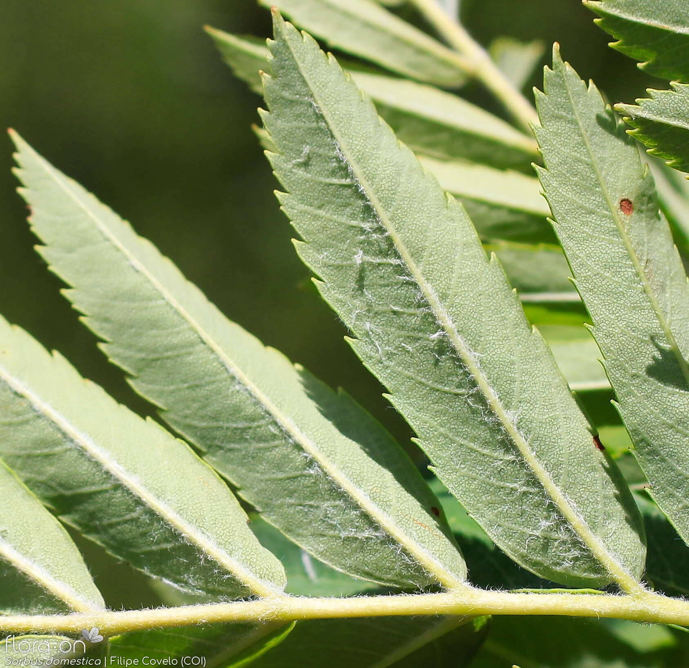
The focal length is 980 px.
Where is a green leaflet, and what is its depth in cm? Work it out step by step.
Pixel: (440, 327)
Edges: (275, 25), (601, 583)
Apparent size = sqrt((601 - 275)^2 + (583 - 25)^2) = 646 px
Actual size: about 4.9 cm
Distance from the camera = focal length * actual size / apparent size = 980 * 4.9 / 646 = 7.4 cm
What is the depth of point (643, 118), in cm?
7.3
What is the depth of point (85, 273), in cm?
8.3
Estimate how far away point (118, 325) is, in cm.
8.1
